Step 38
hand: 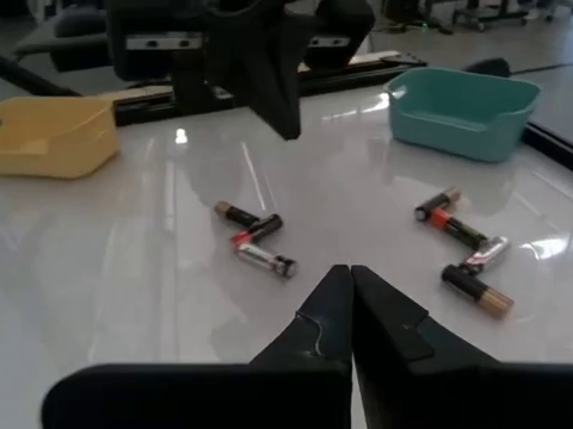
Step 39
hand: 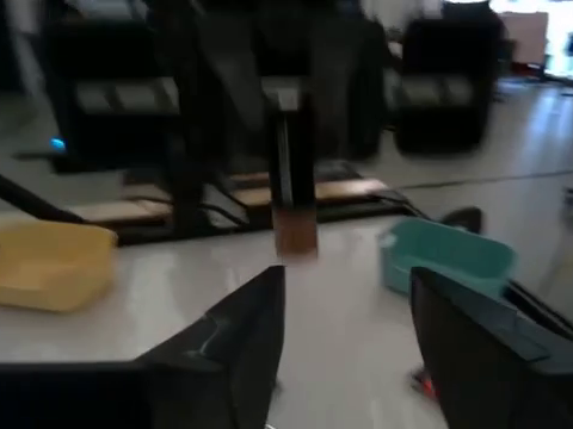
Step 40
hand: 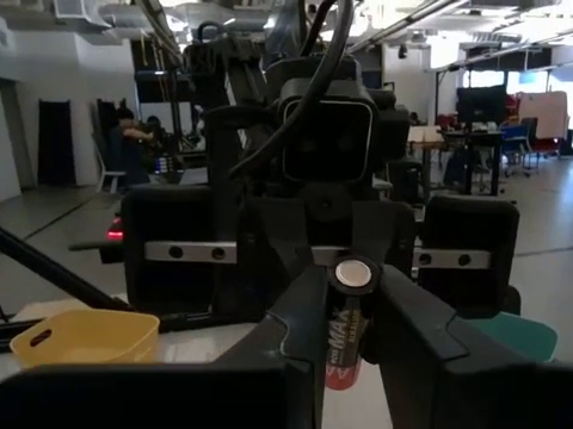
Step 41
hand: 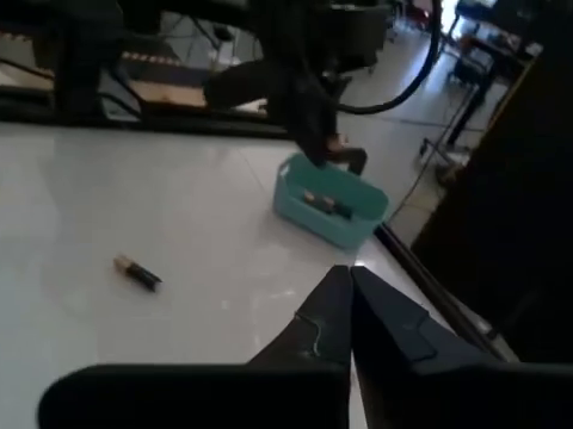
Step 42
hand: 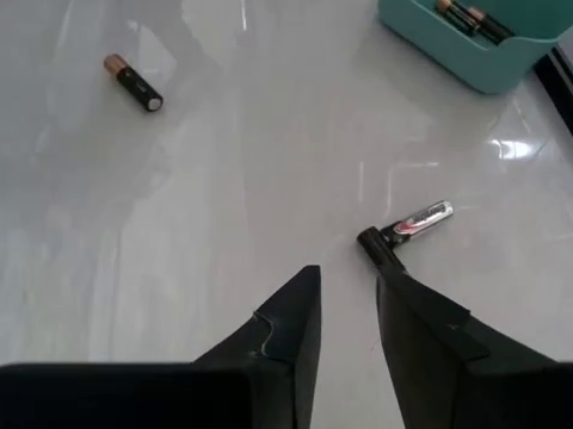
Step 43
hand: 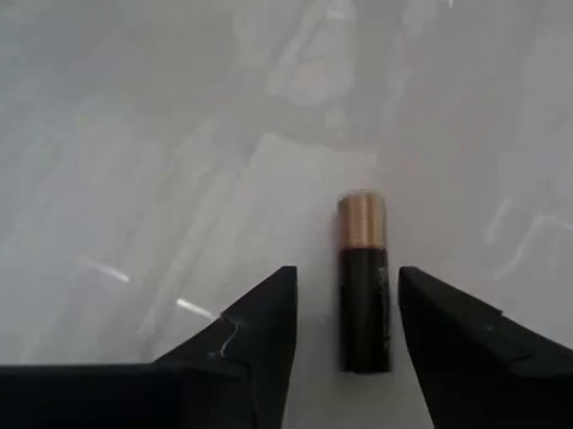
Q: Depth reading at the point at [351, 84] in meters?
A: 0.143m
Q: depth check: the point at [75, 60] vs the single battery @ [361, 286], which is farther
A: the point at [75, 60]
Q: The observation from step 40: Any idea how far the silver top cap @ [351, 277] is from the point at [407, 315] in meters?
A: 0.025m
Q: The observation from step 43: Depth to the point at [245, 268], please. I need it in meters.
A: 0.117m
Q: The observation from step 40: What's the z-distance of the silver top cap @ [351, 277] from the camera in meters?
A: 0.097m
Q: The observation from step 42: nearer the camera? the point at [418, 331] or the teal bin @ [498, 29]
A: the point at [418, 331]
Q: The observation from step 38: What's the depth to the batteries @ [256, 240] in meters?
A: 0.328m
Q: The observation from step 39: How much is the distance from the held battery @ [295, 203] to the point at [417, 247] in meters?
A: 0.460m
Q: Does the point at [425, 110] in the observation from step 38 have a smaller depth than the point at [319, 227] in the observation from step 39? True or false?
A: true
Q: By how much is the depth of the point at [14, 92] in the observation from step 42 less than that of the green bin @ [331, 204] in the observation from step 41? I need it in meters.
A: 0.314m
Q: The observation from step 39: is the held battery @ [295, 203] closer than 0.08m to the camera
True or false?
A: false
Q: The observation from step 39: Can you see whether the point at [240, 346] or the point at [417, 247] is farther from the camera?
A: the point at [417, 247]
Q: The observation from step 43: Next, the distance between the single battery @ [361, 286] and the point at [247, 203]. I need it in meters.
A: 0.045m
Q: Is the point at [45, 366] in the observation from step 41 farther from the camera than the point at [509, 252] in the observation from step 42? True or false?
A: true
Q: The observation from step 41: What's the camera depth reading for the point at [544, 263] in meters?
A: 1.448m
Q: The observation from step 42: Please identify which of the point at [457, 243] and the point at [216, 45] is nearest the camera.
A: the point at [457, 243]
